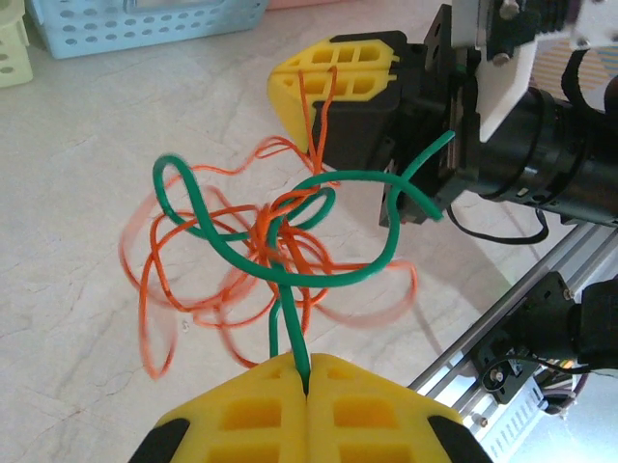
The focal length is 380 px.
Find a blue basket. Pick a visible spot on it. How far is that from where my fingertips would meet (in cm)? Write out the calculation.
Where the fingertips would meet: at (306, 376), depth ≈ 9.3 cm
Blue basket: at (78, 28), depth ≈ 27.4 cm
Forward = object depth - fingertip depth = 27.4 - 9.3 = 18.1 cm
Right of the fingertips ≈ -16.5 cm
Down from the fingertips ≈ -18.4 cm
Distance = √(forward² + right² + down²) = √(18.1² + (-16.5)² + (-18.4)²) = 30.6 cm
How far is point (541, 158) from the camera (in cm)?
17.7
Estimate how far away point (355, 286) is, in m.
0.375
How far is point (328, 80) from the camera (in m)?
0.180
